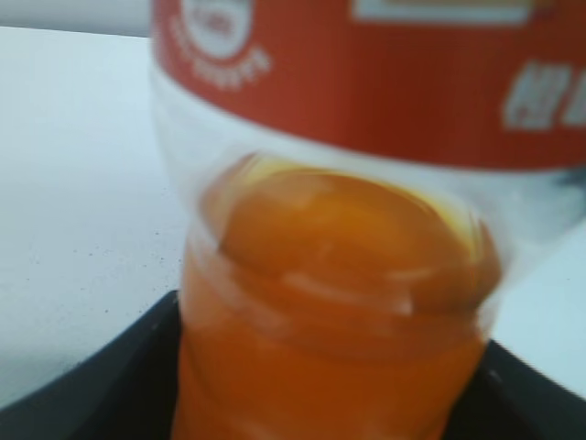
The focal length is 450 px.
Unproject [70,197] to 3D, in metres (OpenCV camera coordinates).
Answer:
(-0.106, -0.004, 0.217)

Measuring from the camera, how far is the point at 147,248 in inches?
7.60

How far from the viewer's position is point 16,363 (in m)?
0.144

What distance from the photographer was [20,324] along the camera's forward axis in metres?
0.156

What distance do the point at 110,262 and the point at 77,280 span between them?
14 millimetres

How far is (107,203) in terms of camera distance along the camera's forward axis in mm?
216

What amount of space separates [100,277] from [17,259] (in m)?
0.035

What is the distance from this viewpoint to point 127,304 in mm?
167

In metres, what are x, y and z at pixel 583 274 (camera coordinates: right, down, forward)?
(0.131, 0.031, 0.204)

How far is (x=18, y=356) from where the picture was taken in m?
0.146

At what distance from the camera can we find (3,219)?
200 millimetres

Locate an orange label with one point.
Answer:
(365, 82)

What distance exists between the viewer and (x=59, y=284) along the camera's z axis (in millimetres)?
172

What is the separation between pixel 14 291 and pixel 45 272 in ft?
0.040
